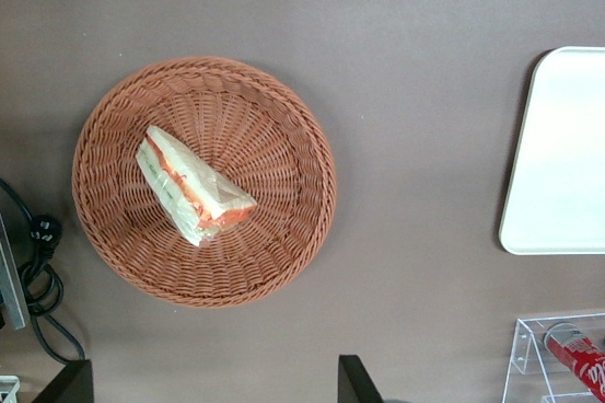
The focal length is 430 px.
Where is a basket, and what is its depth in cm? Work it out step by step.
Pixel: (228, 111)
Edges: (72, 181), (335, 181)
Span in the image = 335 - 72 = 263 px
True span ~ 29.3 cm
Depth = focal length * true span / span in the image = 430 * 29.3 / 263 = 47.9 cm
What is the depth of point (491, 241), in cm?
56.8
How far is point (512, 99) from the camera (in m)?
0.512
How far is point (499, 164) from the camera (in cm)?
53.7
